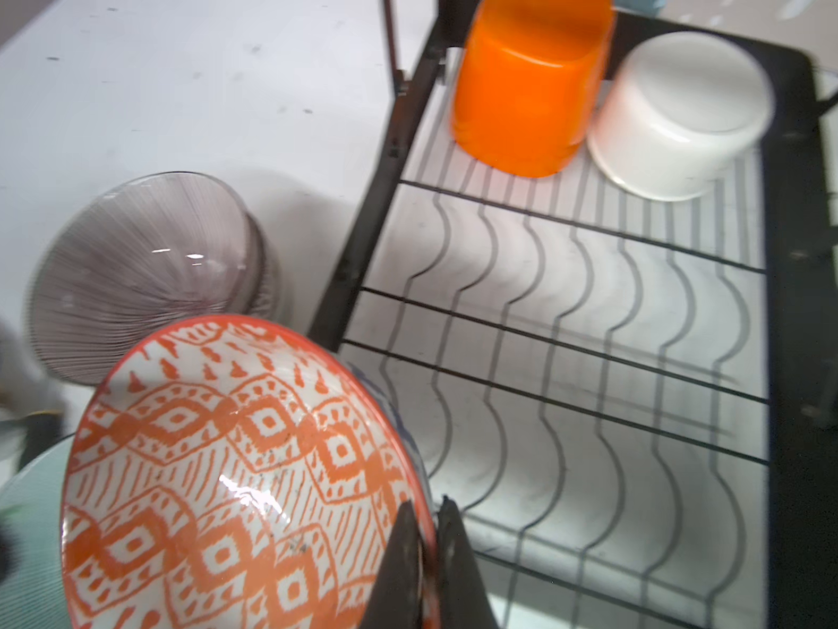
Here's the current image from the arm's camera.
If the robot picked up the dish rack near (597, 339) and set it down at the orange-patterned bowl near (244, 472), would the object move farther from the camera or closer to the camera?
closer

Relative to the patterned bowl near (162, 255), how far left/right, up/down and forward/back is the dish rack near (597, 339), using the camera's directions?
28.3 cm right, 5.1 cm down, 1.8 cm forward

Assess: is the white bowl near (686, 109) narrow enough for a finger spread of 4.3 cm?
no

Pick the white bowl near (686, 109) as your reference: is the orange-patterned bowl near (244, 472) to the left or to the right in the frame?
left

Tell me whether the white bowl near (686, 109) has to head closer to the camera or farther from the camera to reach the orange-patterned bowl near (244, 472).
closer

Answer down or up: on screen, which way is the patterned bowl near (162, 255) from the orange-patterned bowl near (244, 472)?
up

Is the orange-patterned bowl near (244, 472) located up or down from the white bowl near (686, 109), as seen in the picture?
down

